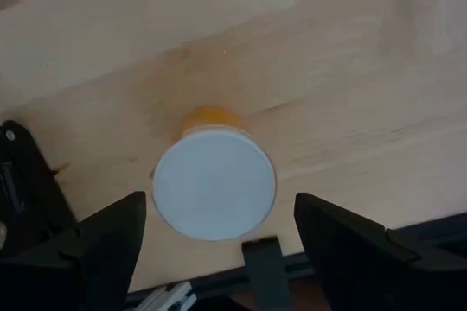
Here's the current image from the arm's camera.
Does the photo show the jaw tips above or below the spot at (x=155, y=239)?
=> The jaw tips appear above the spot at (x=155, y=239) in the photo.
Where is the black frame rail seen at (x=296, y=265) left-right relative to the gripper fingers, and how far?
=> From here, 5.7 centimeters to the right.
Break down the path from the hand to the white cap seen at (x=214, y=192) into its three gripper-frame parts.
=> You'd move 0.5 centimeters to the left, 1.2 centimeters up and 1.1 centimeters back.
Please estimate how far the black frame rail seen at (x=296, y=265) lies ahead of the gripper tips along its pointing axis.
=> Something like 6.0 centimeters.
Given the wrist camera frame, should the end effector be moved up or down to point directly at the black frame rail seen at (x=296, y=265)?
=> Needs to go down.
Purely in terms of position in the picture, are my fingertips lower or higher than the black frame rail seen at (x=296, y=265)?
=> In the picture, the fingertips appear higher than the black frame rail seen at (x=296, y=265).
